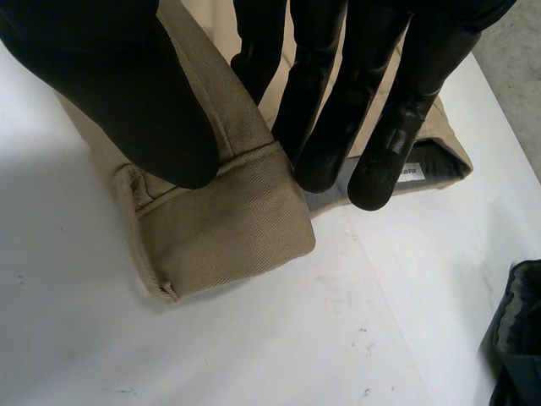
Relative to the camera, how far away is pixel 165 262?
128 mm

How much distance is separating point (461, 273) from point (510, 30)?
0.504 m

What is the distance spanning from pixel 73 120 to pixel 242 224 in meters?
0.092

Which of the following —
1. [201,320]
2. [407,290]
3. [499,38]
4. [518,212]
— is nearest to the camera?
[201,320]

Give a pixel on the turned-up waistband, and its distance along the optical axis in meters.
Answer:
[220, 228], 0.120 meters

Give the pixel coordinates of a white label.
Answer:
(409,172)

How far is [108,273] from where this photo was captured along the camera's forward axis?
134mm

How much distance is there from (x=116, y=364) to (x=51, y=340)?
0.080 ft

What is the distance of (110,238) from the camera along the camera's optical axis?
139 millimetres

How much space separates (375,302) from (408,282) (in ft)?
0.148

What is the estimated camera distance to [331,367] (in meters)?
0.184

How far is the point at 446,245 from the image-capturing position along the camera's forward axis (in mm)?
304

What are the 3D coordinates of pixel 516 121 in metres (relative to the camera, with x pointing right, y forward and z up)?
(0.446, 0.591, 0.141)

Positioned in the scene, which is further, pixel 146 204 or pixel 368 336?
pixel 368 336

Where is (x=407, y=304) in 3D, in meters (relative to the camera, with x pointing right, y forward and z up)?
(0.103, 0.243, -0.076)

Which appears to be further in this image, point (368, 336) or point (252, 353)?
point (368, 336)

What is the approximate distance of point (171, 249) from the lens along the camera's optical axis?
0.127 metres

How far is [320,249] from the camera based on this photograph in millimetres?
210

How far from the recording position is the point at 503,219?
410mm
